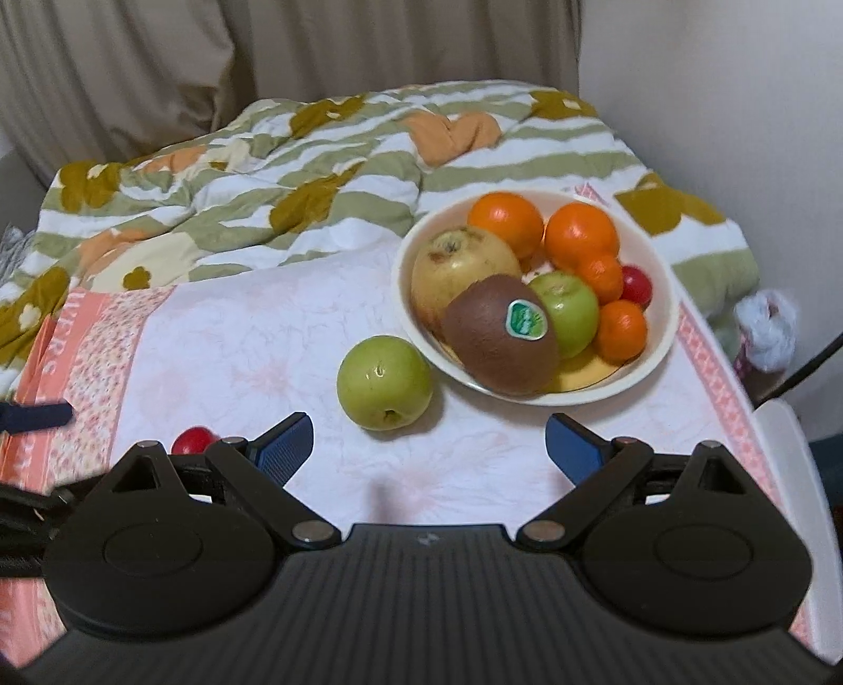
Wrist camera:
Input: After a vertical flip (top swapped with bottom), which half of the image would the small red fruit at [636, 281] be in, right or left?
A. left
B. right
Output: B.
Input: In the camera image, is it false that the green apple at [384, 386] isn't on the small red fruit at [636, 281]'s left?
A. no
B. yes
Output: B.
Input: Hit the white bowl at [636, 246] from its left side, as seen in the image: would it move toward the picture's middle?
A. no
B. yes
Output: A.
